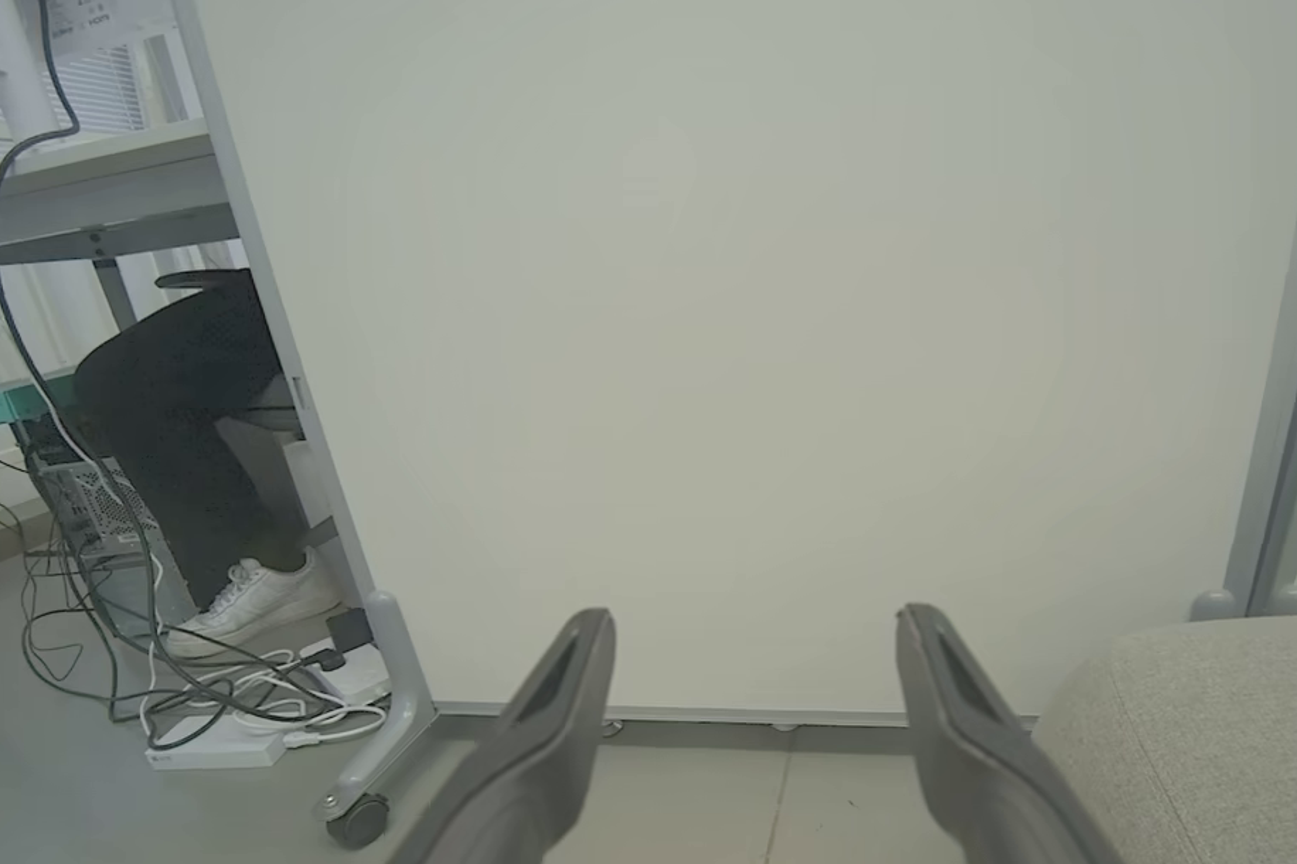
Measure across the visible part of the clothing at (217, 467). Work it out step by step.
Real size ≈ 43.3 cm
Edge pixels: (153, 315), (254, 554)
Apparent size = √((254 − 153)² + (554 − 315)²) = 259 px
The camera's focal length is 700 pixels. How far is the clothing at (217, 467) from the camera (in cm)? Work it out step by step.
Depth = focal length × real size / apparent size = 700 × 43.3 / 259 = 117.0 cm
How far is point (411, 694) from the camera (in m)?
0.865
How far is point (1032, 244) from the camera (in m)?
0.585
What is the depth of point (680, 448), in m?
0.701
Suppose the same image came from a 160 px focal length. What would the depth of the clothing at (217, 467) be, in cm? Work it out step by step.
Depth = focal length × real size / apparent size = 160 × 43.3 / 259 = 26.7 cm
